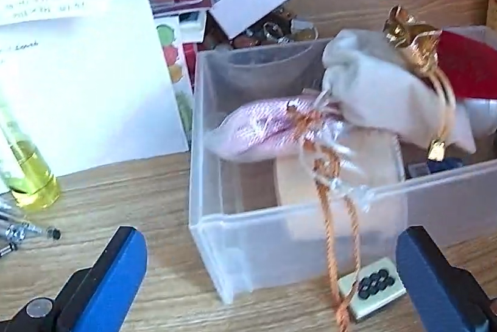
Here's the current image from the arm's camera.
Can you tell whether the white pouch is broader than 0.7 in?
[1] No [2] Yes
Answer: 2
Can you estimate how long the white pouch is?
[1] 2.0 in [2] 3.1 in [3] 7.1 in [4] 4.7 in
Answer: 2
